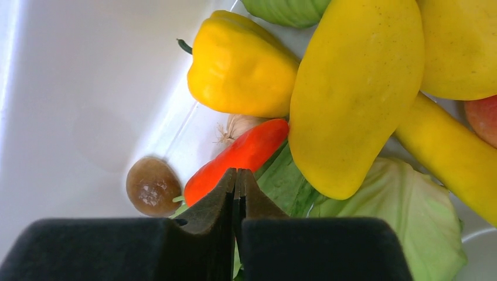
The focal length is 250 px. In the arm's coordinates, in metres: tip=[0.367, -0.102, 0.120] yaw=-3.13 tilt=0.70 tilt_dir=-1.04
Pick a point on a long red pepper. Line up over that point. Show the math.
Long red pepper: at (245, 155)
Spot straight below the gripper: (256, 158)
Error right in the image ≈ -0.007 m
Error up in the image ≈ 0.001 m
Image right, in the arm's axes = (cos(yaw), sin(yaw)) = (cos(-3.13), sin(-3.13)) = (-1.000, -0.012)
Image up, in the arm's axes = (-sin(yaw), cos(yaw)) = (0.012, -1.000)
Move = error right · image right + error up · image up = -0.007 · (-1.000, -0.012) + 0.001 · (0.012, -1.000) = (0.007, -0.001) m
New position = tip + move = (0.367, -0.102) + (0.007, -0.001) = (0.374, -0.103) m
Length of the move = √(0.007² + (-0.001)²) = 0.007 m
Lined up before the move (within 0.02 m)? 0.007 < 0.02, so yes
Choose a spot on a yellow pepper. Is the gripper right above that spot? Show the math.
Yellow pepper: at (242, 73)
Spot straight below the gripper: (256, 158)
Error right in the image ≈ -0.013 m
Error up in the image ≈ 0.056 m
Image right, in the arm's axes = (cos(yaw), sin(yaw)) = (cos(-3.13), sin(-3.13)) = (-1.000, -0.012)
Image up, in the arm's axes = (-sin(yaw), cos(yaw)) = (0.012, -1.000)
Move = error right · image right + error up · image up = -0.013 · (-1.000, -0.012) + 0.056 · (0.012, -1.000) = (0.014, -0.056) m
New position = tip + move = (0.367, -0.102) + (0.014, -0.056) = (0.381, -0.158) m
Length of the move = √(0.014² + (-0.056)²) = 0.058 m
Lined up (within 0.02 m)? 0.058 ≥ 0.02, so no
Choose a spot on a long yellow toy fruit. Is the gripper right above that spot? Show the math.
Long yellow toy fruit: at (357, 83)
Spot straight below the gripper: (256, 158)
Error right in the image ≈ 0.060 m
Error up in the image ≈ 0.052 m
Image right, in the arm's axes = (cos(yaw), sin(yaw)) = (cos(-3.13), sin(-3.13)) = (-1.000, -0.012)
Image up, in the arm's axes = (-sin(yaw), cos(yaw)) = (0.012, -1.000)
Move = error right · image right + error up · image up = 0.060 · (-1.000, -0.012) + 0.052 · (0.012, -1.000) = (-0.059, -0.053) m
New position = tip + move = (0.367, -0.102) + (-0.059, -0.053) = (0.308, -0.155) m
Length of the move = √((-0.059)² + (-0.053)²) = 0.079 m
Lined up (within 0.02 m)? 0.079 ≥ 0.02, so no
